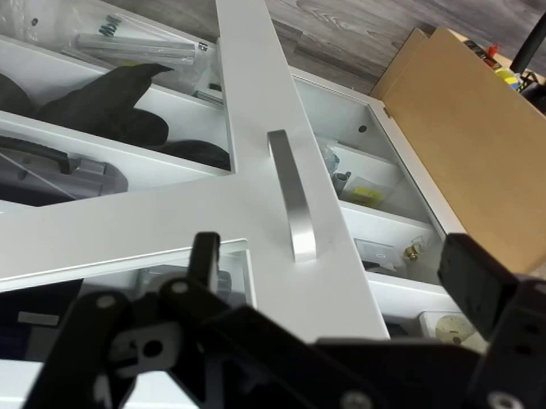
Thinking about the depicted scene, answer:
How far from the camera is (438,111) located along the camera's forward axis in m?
1.236

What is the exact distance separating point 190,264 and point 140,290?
1.935ft

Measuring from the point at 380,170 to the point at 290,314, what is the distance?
3.645 feet

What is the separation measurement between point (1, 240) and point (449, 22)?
1.534 metres

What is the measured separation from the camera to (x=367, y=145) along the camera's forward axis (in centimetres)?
146.9

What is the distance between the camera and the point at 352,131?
152.9cm

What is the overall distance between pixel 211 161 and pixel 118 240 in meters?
0.785

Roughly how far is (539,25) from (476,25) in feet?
0.733

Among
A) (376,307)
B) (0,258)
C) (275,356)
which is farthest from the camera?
(0,258)

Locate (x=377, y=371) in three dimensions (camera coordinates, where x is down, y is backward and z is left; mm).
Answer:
(35, -88, -22)

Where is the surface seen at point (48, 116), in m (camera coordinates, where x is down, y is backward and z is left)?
(-0.181, -0.840, 0.464)

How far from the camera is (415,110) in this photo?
52.24 inches

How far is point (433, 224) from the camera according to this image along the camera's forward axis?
107.2 centimetres

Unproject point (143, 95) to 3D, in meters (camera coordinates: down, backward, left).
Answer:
(-0.257, -0.970, 0.307)

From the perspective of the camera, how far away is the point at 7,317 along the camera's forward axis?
0.623 meters

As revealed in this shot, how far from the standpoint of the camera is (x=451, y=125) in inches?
46.24

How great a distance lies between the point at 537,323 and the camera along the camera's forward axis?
9.6 cm

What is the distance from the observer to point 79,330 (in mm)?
94

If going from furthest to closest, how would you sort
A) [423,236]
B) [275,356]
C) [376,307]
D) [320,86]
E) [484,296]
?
[320,86] > [423,236] > [376,307] > [484,296] > [275,356]

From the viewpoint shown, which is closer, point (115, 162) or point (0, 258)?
point (0, 258)

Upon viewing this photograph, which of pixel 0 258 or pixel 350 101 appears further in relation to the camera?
pixel 350 101

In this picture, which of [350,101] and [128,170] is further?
[350,101]

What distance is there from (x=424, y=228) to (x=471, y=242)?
0.978 metres
